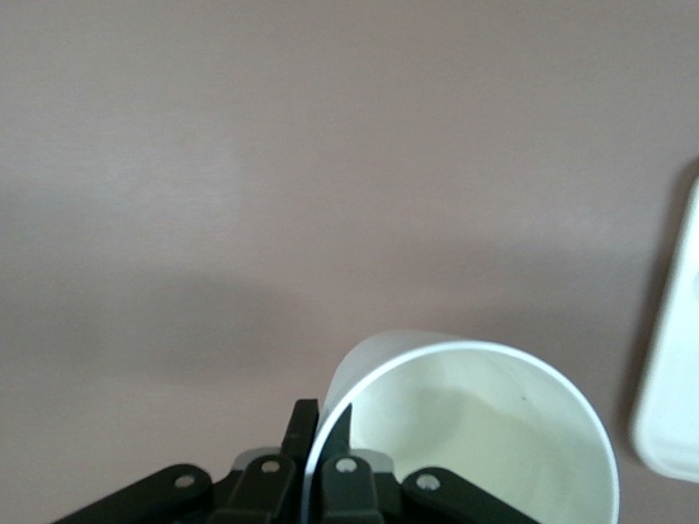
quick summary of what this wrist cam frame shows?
A black gripper has a finger inside the rim of a white cup on a plain greyish surface, with part of a white rounded-corner object at the right edge.
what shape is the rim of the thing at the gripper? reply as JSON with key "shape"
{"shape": "round"}
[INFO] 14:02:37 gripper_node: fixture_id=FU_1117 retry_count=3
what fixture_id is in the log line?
It's FU_1117
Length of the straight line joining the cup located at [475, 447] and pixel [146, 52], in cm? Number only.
29.8
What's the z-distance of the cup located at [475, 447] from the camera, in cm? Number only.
18.8
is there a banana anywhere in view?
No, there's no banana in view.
